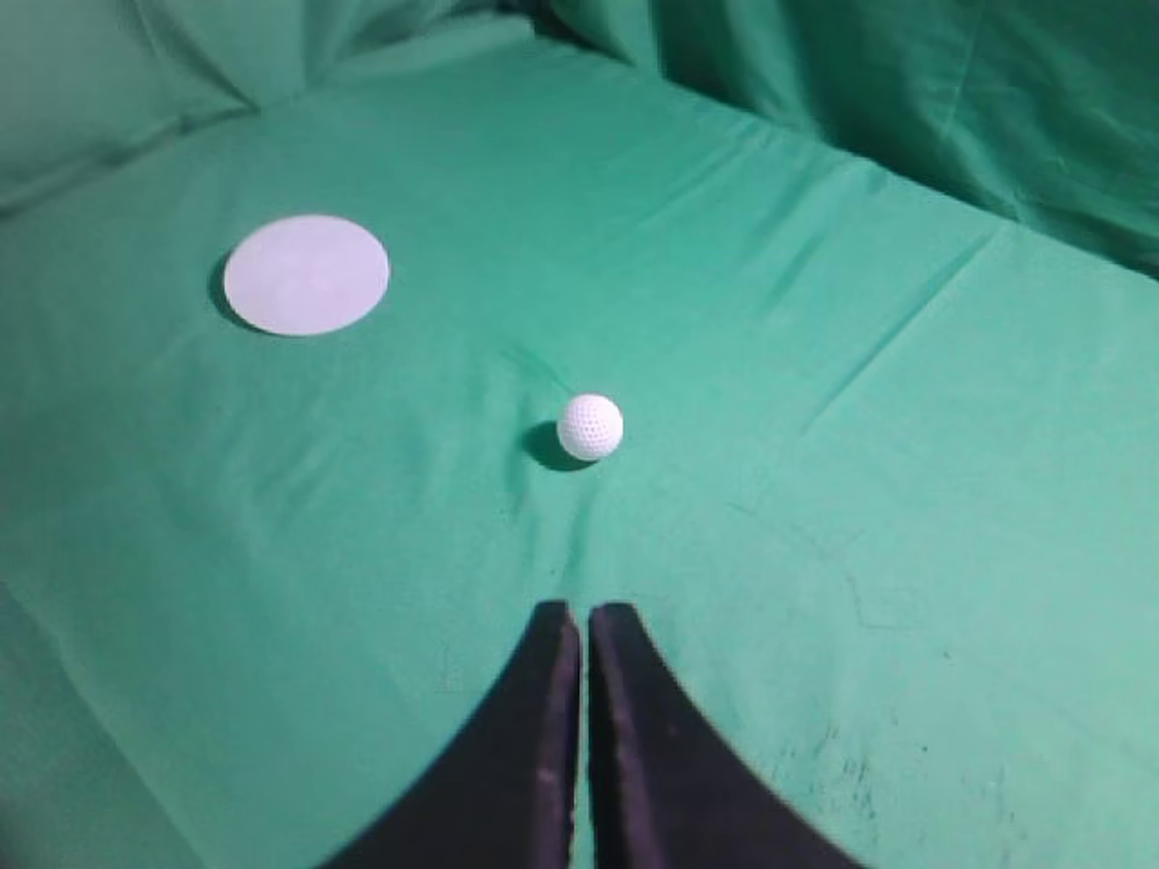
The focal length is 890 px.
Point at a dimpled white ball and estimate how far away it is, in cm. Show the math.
Location: (589, 426)
Opposite edges: (590, 393), (590, 460)
Size in the image = 460 − 393 = 67 px
Real size ≈ 4.0 cm
Distance from the camera = focal length × real size ÷ size in the image = 890 × 4.0 ÷ 67 = 53.1 cm
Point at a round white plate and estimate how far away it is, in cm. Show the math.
Location: (308, 272)
Opposite edges: (225, 276), (388, 276)
Size in the image = 388 − 225 = 163 px
Real size ≈ 12.2 cm
Distance from the camera = focal length × real size ÷ size in the image = 890 × 12.2 ÷ 163 = 66.6 cm
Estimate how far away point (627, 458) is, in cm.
54.6
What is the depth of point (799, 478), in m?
0.529
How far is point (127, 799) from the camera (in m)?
0.416
